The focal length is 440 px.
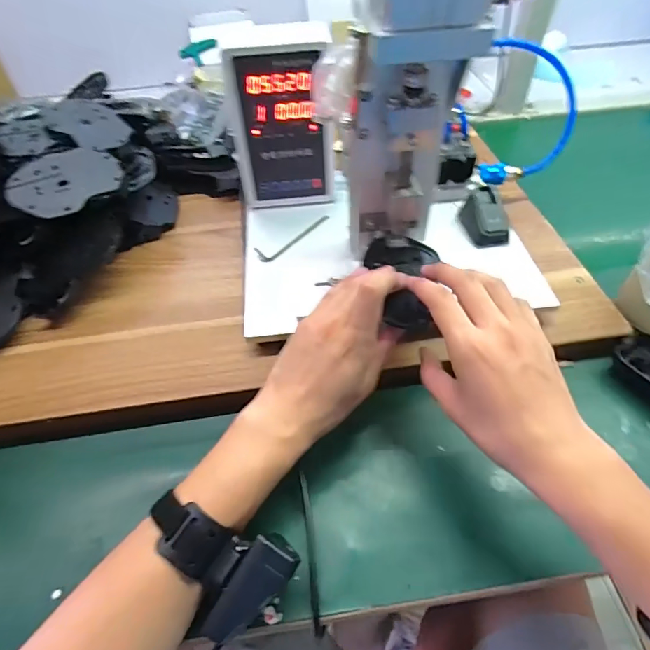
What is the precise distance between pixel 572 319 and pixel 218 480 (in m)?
0.374

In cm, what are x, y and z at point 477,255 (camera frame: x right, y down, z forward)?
(16.6, -7.6, 48.2)

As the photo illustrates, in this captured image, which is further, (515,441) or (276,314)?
(276,314)

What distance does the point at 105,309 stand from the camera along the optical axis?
494 mm

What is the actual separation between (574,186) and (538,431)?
3.636ft

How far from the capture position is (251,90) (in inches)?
17.69

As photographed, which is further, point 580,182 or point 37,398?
point 580,182

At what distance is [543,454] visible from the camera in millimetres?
273

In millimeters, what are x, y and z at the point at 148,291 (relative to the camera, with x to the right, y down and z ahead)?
(-204, -39, 512)

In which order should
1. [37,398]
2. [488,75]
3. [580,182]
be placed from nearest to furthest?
[37,398]
[488,75]
[580,182]

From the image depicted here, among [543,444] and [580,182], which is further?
[580,182]

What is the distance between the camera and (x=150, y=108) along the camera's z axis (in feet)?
2.452

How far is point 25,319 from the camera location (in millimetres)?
467

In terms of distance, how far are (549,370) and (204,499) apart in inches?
9.72

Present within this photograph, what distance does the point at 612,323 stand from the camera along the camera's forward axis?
1.443ft

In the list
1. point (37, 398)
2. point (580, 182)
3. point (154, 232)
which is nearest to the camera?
point (37, 398)

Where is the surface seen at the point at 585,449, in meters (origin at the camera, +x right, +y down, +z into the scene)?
(0.161, 0.077, 0.272)

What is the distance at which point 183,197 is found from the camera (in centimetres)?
62.7

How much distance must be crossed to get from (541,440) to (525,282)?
0.707 ft

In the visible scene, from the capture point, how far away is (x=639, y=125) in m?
1.015

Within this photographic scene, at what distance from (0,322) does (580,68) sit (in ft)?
3.615

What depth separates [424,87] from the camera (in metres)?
0.305
